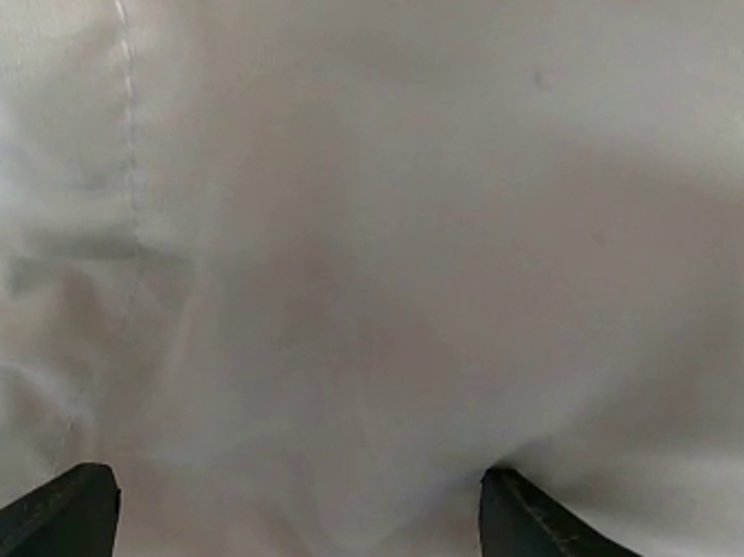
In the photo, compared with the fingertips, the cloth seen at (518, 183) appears higher.
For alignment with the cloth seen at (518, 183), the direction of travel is right.
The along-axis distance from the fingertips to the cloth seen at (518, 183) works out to 12 millimetres.
